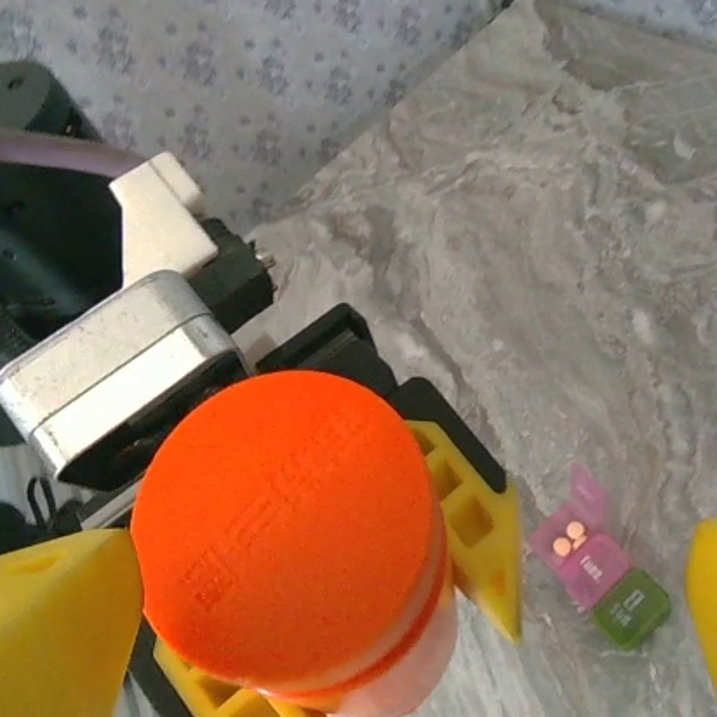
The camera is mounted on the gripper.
(1) In an upside-down mirrored copy of this picture, flipped only top to bottom, which half holds the green cube at pixel (632, 608): left or right?
Solution: right
(2) If the pink cube at pixel (580, 543) were pushed to the right in the image, would it end up nearer the photo's centre?
Solution: no
